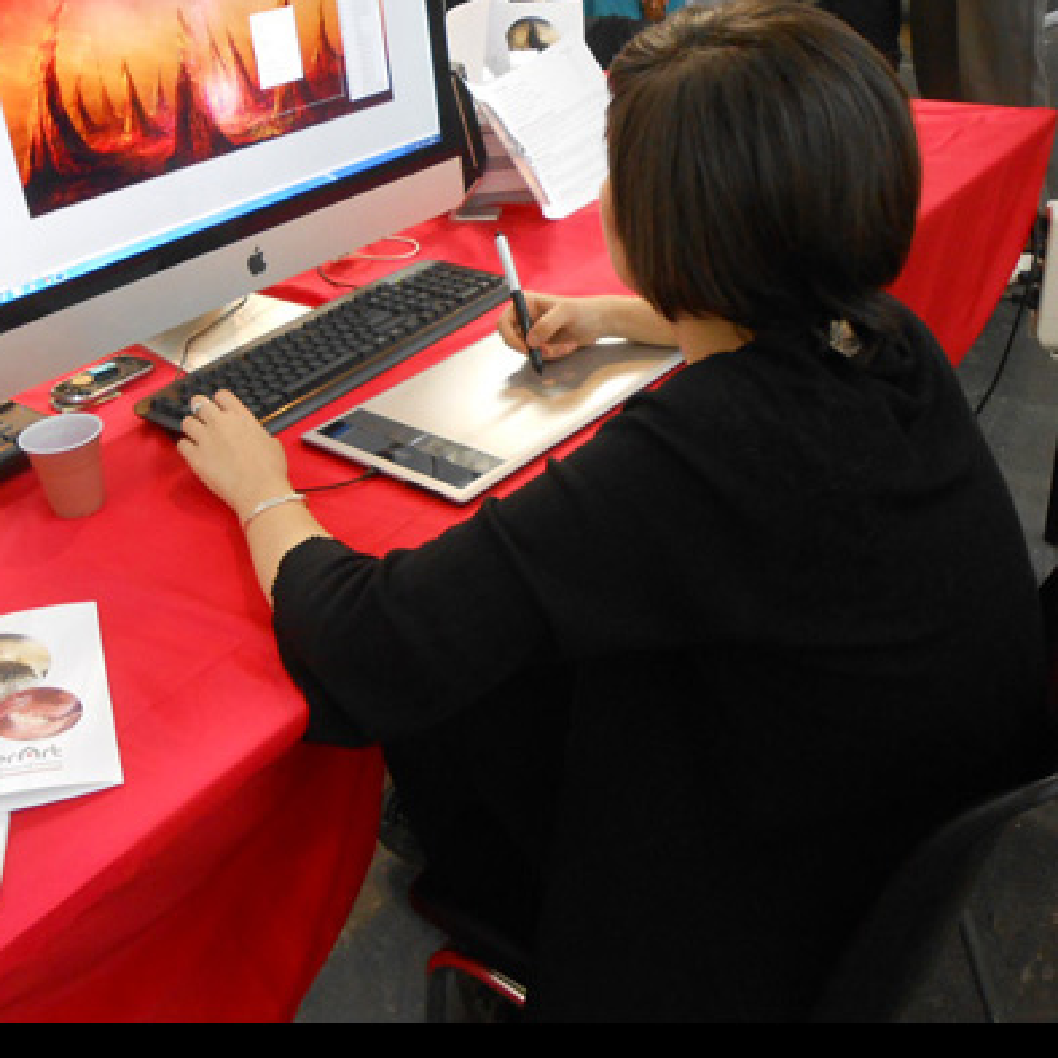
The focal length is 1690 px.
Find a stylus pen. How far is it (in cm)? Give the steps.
Position in the image: (519, 304)
Endpoints: (500, 232), (541, 377)
Size in pixels = √((541 - 500)² + (377 - 232)²) = 151 px
Actual size ≈ 14.6 cm
Distance from the camera = focal length × actual size / size in pixels = 1690 × 14.6 / 151 = 163.4 cm
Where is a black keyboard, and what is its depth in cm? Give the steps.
Position in the image: (339, 347)
Endpoints: (154, 422), (503, 280)
Size in pixels = √((503 - 154)² + (422 - 280)²) = 377 px
Actual size ≈ 37.7 cm
Distance from the camera = focal length × actual size / size in pixels = 1690 × 37.7 / 377 = 169.0 cm
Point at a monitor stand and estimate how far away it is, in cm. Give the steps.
Position in the image: (224, 331)
Endpoints: (159, 355), (307, 307)
Size in pixels = √((307 - 159)² + (355 - 307)²) = 156 px
Actual size ≈ 16.5 cm
Distance from the camera = focal length × actual size / size in pixels = 1690 × 16.5 / 156 = 178.8 cm
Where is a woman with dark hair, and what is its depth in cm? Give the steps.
Position in the image: (699, 565)
Endpoints: (586, 1016), (828, 17)
Size in pixels = √((828 - 586)² + (1016 - 17)²) = 1028 px
Actual size ≈ 75.3 cm
Distance from the camera = focal length × actual size / size in pixels = 1690 × 75.3 / 1028 = 123.8 cm
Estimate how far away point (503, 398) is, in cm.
159.1
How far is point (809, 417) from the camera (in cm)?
120.4
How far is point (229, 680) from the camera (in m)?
1.286
